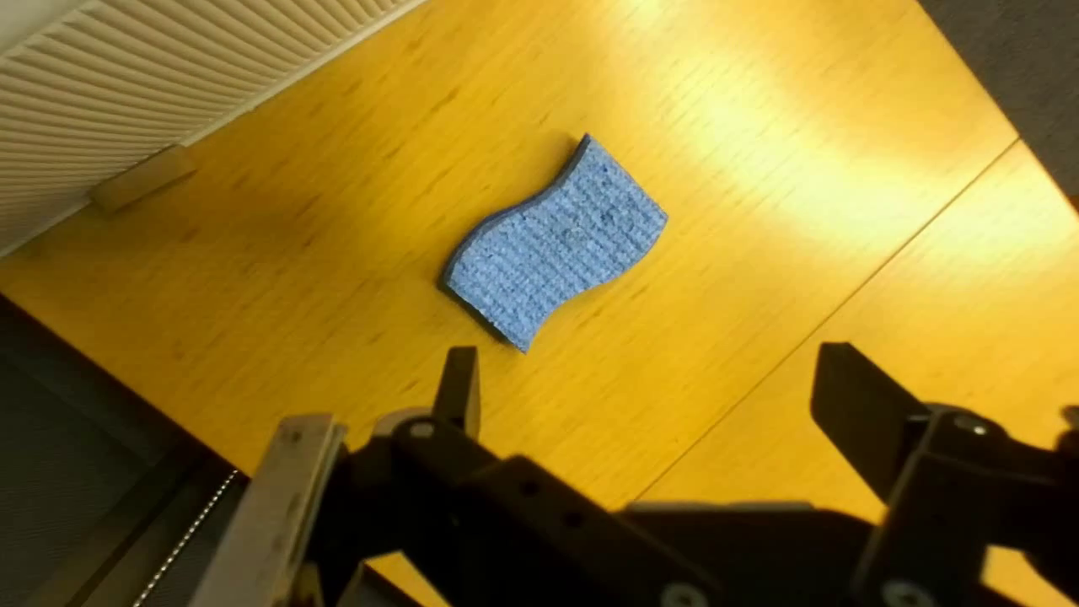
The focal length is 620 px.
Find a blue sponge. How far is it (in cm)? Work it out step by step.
Location: (563, 241)
Opposite edges: (475, 311), (633, 180)
Size in the image = √((633 - 475)² + (311 - 180)²) = 205 px
Actual size ≈ 11.2 cm
Distance = focal length × actual size / size in the image = 620 × 11.2 / 205 = 33.9 cm
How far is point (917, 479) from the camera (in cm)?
10.0
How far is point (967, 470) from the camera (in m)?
0.102
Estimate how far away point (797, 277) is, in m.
0.372
